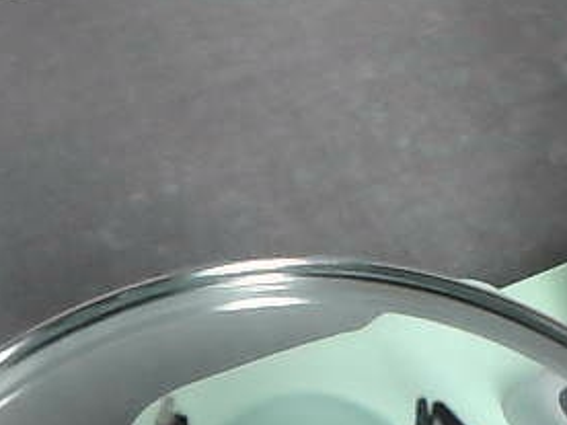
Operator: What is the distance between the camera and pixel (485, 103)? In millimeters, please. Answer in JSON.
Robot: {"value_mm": 567}
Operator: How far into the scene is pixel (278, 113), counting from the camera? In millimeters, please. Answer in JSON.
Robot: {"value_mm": 560}
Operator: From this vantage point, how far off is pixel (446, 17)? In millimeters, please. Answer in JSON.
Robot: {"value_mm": 620}
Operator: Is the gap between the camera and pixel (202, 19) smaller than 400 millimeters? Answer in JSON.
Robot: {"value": false}
